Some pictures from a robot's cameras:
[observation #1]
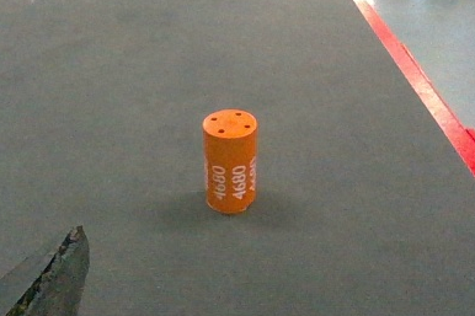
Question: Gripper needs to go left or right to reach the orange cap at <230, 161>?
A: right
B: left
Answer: B

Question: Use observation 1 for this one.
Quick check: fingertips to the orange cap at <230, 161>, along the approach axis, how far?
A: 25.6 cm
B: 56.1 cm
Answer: A

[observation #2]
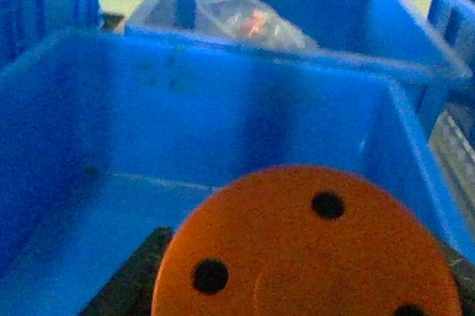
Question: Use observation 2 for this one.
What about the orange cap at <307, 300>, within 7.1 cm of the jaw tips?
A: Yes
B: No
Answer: A

